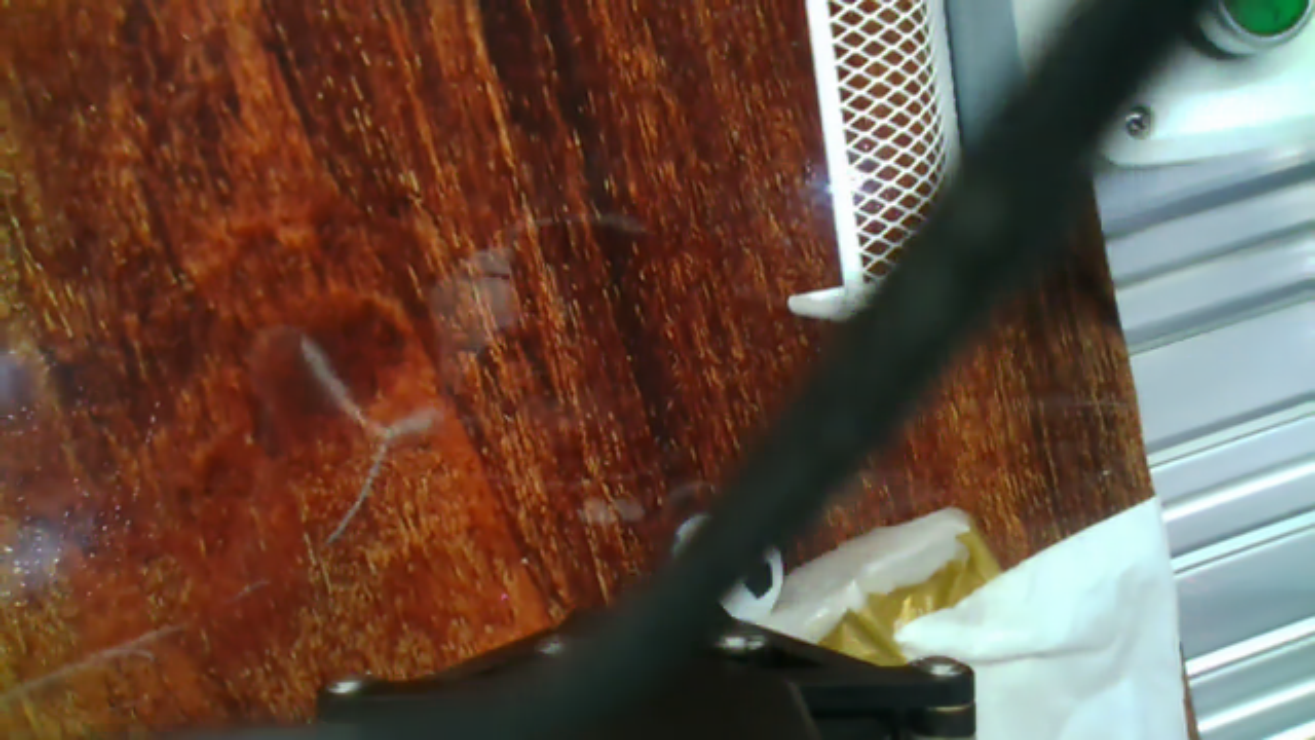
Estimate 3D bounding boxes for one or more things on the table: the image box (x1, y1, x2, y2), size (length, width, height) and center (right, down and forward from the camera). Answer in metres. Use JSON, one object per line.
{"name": "yellow plastic packet", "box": [820, 528, 1001, 666], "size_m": [0.059, 0.019, 0.045], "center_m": [0.073, 0.065, 0.283]}

